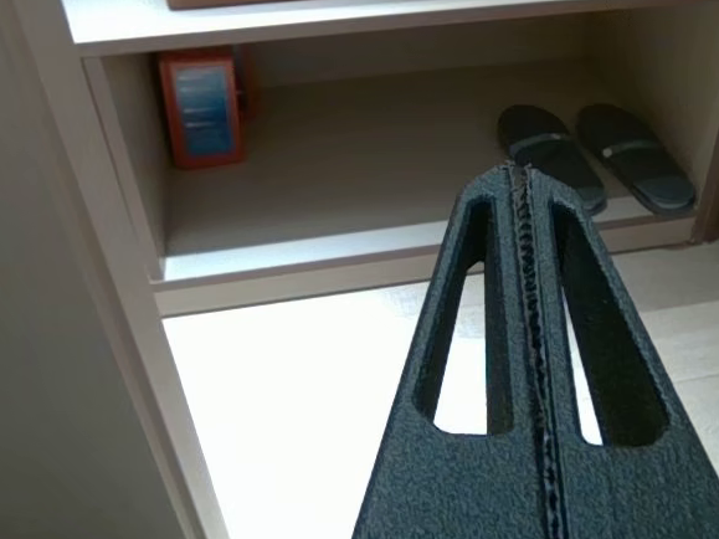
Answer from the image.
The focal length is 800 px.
Input: Guess how far point 24,170 is from the lens. (in mm) Roughly is fine.
Output: 496 mm
Input: Guess how far point 334,389 is from the lens. (in mm) Roughly is fine.
Output: 1040 mm
Input: Guess how far point 214,113 is from the lens. (in mm) Roughly is fine.
Output: 1253 mm
Input: Guess how far point 672,29 is from the lens. (in mm) Roughly is fine.
Output: 1147 mm
Input: Guess how far point 689,103 is from the lens. (in mm) Roughly is fine.
Output: 1141 mm
Input: Guess how far point 60,61 is from the lens. (in mm) Roughly is fine.
Output: 483 mm
